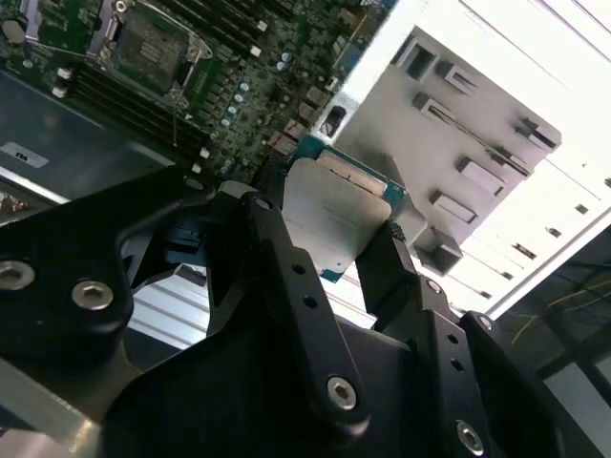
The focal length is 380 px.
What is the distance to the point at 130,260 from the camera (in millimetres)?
86

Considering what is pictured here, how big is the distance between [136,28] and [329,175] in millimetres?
311

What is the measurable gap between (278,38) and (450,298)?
15.69 inches

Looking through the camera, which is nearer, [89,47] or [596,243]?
[89,47]

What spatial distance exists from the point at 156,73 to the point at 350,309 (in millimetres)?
384

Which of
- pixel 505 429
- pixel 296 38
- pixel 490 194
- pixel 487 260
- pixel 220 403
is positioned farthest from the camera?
pixel 487 260

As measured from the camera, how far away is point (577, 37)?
361 millimetres

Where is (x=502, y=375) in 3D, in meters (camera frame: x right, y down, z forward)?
(0.053, 0.040, 0.100)

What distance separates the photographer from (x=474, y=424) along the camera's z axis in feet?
0.236

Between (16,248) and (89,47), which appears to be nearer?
(16,248)

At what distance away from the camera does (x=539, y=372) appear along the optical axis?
1.757 metres

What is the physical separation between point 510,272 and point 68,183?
515mm

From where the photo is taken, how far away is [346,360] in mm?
70

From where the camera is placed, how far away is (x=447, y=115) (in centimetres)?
37.4

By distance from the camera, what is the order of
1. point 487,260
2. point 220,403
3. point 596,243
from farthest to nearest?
1. point 596,243
2. point 487,260
3. point 220,403

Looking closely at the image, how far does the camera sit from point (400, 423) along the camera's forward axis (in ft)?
0.236

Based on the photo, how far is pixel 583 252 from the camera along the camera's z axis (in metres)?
1.387

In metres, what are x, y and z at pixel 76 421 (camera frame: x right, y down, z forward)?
(-0.033, 0.028, 0.053)

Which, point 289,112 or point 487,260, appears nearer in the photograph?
point 289,112

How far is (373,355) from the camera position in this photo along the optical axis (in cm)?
8.6

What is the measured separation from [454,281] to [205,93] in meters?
0.391

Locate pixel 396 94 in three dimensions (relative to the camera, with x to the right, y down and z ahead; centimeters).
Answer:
(9.4, -13.4, 38.5)
